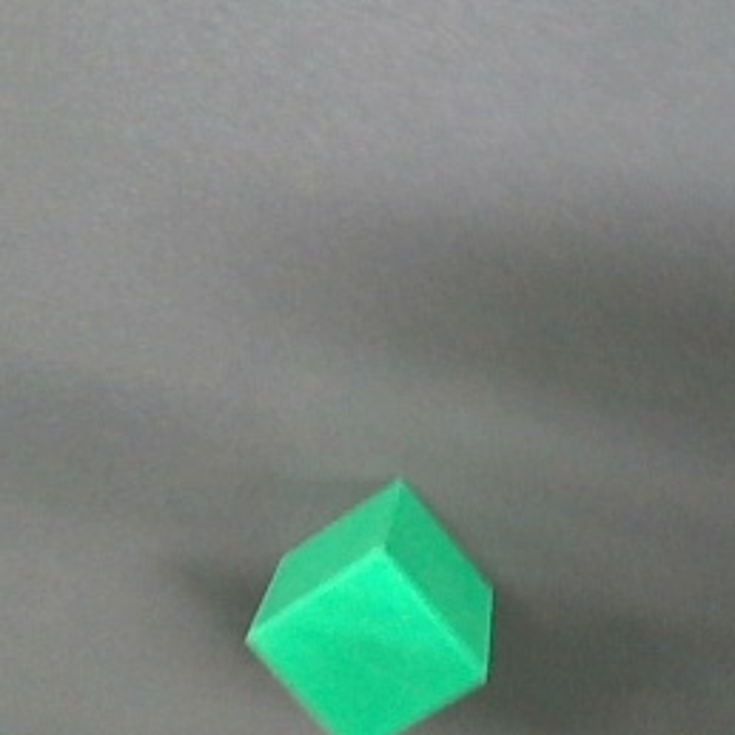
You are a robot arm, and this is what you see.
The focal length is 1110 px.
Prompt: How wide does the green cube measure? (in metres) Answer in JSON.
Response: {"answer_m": 0.047}

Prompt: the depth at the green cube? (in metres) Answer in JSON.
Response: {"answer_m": 0.214}

